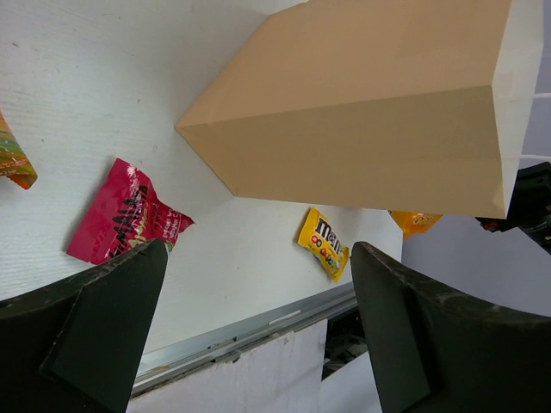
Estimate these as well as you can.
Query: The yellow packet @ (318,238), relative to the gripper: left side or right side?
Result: right
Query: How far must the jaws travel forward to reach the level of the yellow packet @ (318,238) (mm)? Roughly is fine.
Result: 205
